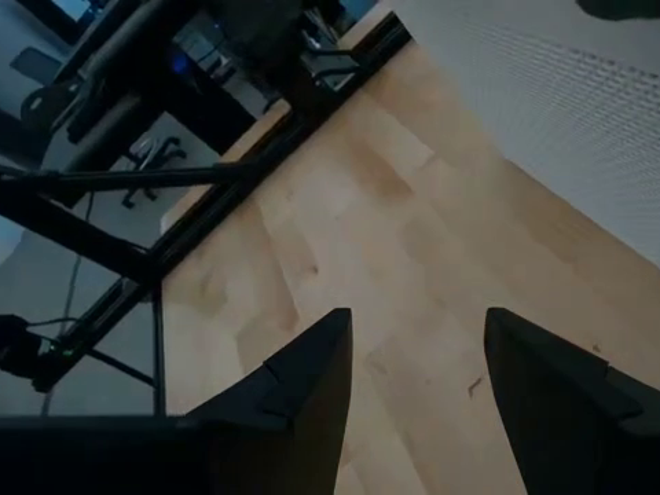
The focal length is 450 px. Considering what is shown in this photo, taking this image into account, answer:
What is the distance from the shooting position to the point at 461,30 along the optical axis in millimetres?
222

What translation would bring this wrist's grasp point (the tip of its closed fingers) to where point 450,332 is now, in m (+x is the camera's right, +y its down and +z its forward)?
(0.071, 0.046, 0.230)

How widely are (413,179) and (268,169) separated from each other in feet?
0.93

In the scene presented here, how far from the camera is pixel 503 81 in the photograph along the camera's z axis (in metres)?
0.23

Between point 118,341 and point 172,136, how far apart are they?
3388mm

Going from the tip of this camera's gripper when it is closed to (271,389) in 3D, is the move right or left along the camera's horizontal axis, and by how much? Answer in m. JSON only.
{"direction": "left", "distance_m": 0.031}

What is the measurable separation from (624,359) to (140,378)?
0.58 meters

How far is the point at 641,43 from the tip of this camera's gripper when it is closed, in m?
0.10

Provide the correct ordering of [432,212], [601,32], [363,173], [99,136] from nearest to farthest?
[601,32], [432,212], [363,173], [99,136]

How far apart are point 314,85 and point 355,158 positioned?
144 mm

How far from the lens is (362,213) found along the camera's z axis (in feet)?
1.59

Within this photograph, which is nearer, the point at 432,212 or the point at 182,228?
the point at 432,212

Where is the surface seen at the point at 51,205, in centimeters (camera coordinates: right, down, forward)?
(-36.3, -5.5, 62.4)

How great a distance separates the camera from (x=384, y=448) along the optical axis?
324mm

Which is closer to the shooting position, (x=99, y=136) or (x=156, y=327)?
(x=156, y=327)

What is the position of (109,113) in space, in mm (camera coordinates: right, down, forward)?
(-469, -288, 1009)

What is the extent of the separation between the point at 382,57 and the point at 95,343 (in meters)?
0.64

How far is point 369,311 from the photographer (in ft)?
1.33

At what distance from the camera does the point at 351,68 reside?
63.5 centimetres

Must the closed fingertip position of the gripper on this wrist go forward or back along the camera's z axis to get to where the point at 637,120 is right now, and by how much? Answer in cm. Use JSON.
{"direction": "forward", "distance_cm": 3.6}

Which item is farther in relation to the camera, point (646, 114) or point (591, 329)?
point (591, 329)

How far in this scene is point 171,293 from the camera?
2.250 ft

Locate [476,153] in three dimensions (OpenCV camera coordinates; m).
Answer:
(0.141, -0.091, 0.418)

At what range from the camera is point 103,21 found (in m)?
0.99

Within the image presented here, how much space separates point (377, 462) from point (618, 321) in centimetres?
19.3

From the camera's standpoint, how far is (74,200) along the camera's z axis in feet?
2.15

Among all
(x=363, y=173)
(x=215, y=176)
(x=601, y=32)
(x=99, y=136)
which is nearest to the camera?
(x=601, y=32)
